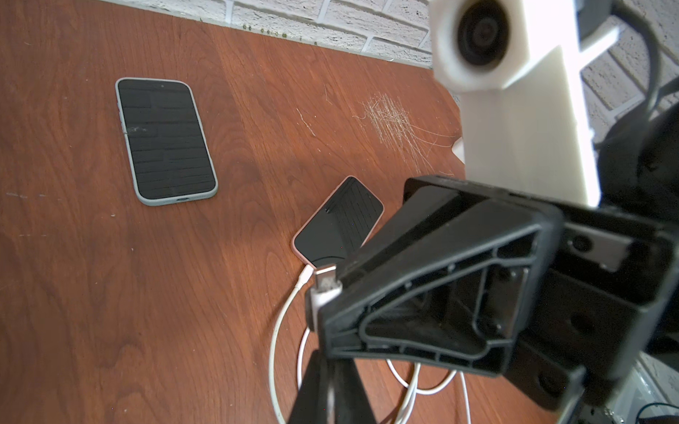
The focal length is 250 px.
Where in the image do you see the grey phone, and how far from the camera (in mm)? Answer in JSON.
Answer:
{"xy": [166, 140], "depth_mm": 264}

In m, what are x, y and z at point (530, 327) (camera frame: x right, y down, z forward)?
(0.073, 0.042, 0.096)

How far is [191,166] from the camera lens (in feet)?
0.868

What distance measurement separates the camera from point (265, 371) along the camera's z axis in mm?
225

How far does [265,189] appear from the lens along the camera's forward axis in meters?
0.304

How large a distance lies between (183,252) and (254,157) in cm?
13.7

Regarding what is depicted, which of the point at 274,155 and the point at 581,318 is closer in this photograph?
the point at 581,318

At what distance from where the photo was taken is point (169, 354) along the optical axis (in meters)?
0.199

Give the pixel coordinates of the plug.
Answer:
(325, 289)

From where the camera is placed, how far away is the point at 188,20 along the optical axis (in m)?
0.363

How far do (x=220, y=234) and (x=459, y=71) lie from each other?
0.812 feet

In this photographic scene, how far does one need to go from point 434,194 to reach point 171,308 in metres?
0.233

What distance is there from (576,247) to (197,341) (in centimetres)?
25.9

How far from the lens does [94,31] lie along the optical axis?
0.288 meters

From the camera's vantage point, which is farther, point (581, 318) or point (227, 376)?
point (227, 376)

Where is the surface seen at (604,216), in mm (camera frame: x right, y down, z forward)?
(87, 1, 83)

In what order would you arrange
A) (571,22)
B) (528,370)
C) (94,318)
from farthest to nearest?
(94,318) > (528,370) > (571,22)

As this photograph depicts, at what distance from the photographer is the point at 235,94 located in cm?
34.4

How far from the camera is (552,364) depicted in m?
0.089
